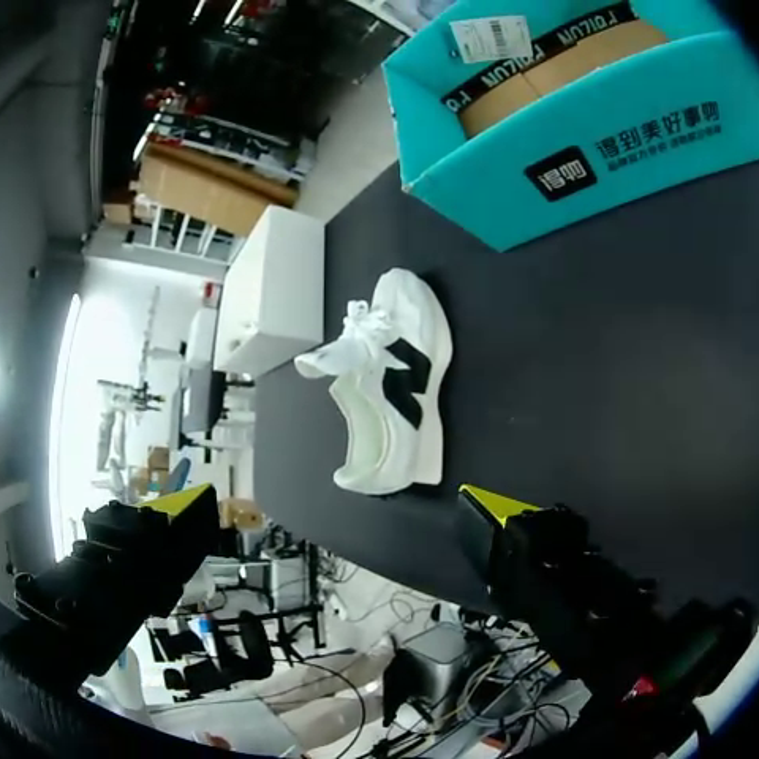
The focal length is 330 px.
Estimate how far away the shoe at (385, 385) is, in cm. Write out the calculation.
Real size ≈ 23.5 cm
Edge pixels: (357, 303), (418, 481)
Size in pixels = √((418 - 357)² + (481 - 303)²) = 188 px
Distance = focal length · real size / size in pixels = 330 · 23.5 / 188 = 41.2 cm
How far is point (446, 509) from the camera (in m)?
0.36
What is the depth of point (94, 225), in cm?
384.0
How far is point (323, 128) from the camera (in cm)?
300.1
